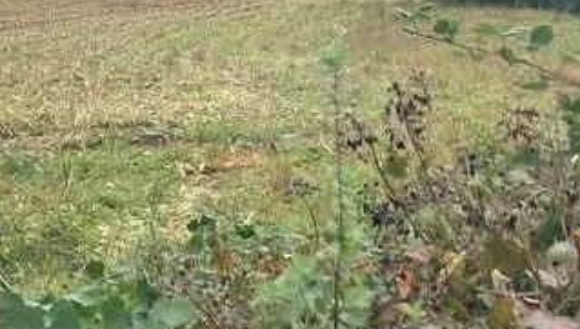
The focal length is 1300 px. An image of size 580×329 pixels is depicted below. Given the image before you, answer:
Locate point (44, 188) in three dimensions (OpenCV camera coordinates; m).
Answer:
(-2.11, 0.21, 11.08)

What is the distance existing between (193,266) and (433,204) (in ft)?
3.22

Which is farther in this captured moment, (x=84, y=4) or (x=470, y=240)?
(x=84, y=4)

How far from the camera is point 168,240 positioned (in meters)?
8.32

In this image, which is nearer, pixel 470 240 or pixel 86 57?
pixel 470 240

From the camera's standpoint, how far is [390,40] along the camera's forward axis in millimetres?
26130

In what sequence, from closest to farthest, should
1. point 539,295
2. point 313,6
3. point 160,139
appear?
point 539,295, point 160,139, point 313,6

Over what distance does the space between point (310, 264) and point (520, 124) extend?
4.58ft

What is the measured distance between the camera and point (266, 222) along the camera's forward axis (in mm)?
9038

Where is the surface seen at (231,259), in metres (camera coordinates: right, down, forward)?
(-0.21, 0.33, 4.59)

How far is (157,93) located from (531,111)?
14722 millimetres

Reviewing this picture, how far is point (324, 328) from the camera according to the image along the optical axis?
3098 millimetres

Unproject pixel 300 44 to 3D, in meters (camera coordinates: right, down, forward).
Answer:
(0.23, -2.60, 28.31)

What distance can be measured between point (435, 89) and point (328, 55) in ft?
44.8

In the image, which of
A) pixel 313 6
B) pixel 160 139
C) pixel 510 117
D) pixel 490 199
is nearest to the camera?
pixel 490 199

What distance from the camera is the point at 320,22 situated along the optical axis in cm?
3412

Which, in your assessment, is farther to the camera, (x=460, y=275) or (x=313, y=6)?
(x=313, y=6)

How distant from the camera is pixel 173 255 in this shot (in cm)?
575

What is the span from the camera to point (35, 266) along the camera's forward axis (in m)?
8.27

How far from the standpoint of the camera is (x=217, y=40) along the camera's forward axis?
94.1 feet

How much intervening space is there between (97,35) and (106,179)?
62.1ft

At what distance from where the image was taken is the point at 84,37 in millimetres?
29781

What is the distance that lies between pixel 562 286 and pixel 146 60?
21.4m
